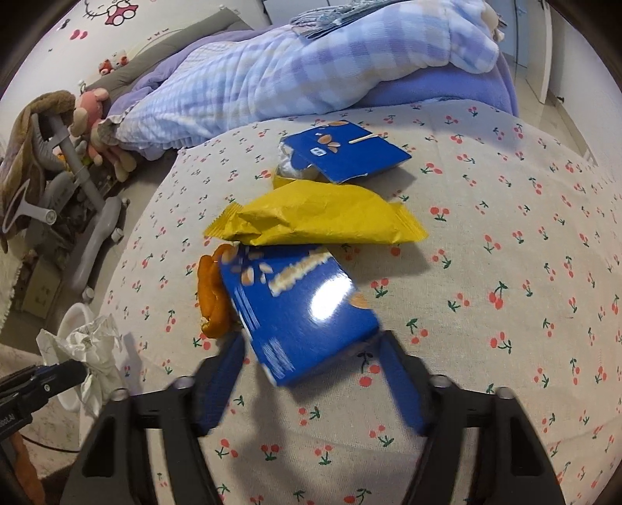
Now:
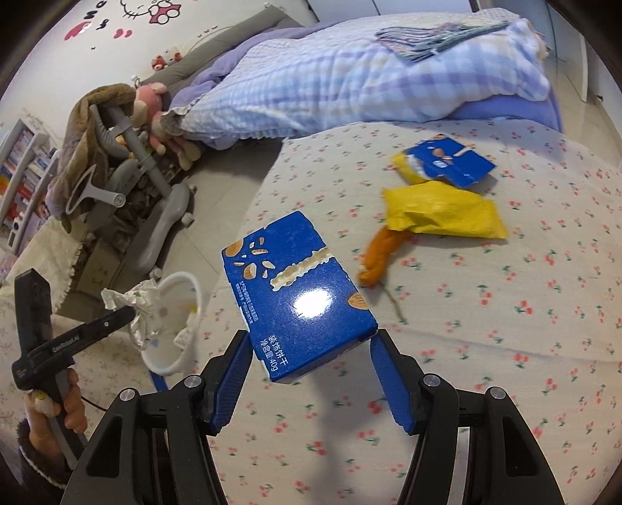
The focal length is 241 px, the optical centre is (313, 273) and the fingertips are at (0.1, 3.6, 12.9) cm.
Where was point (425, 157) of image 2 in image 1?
[302, 144]
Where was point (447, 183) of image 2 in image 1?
[322, 180]
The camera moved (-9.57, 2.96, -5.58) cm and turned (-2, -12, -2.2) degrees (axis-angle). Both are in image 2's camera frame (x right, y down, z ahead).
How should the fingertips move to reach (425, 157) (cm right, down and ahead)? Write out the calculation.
In image 1: (302, 144)
Lens distortion: too large to triangulate
Estimated depth ≈ 22.5 cm
Right of the camera ≈ 12.6 cm
Down from the camera ≈ -13.1 cm
Offset = (right, down, depth) - fingertips = (12.6, -13.1, 22.5) - (0.1, 3.6, 12.9) = (12.5, -16.7, 9.6) cm
If I closed now, would that point be between the fingertips? no
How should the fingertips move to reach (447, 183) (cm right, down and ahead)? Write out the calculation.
In image 1: (322, 180)
Lens distortion: too large to triangulate
Estimated depth ≈ 20.5 cm
Right of the camera ≈ 13.7 cm
Down from the camera ≈ -9.2 cm
Offset = (right, down, depth) - fingertips = (13.7, -9.2, 20.5) - (0.1, 3.6, 12.9) = (13.6, -12.8, 7.6) cm
If I closed now, would that point be between the fingertips? no
